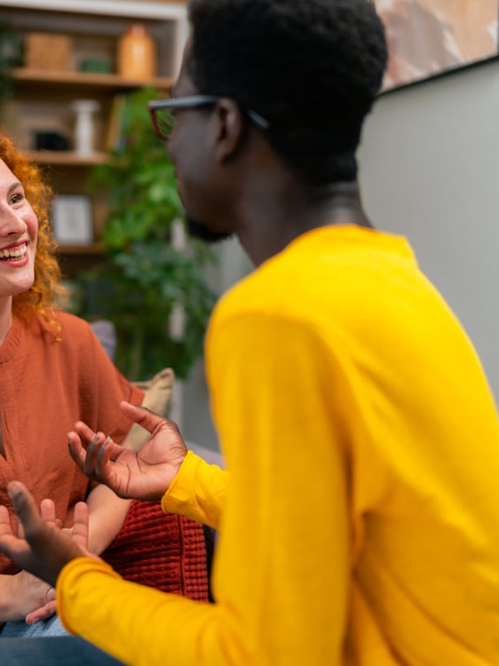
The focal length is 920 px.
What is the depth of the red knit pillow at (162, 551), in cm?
154.5
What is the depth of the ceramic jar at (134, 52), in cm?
394.9
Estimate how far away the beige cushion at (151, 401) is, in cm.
190.6
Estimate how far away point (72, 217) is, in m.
4.10
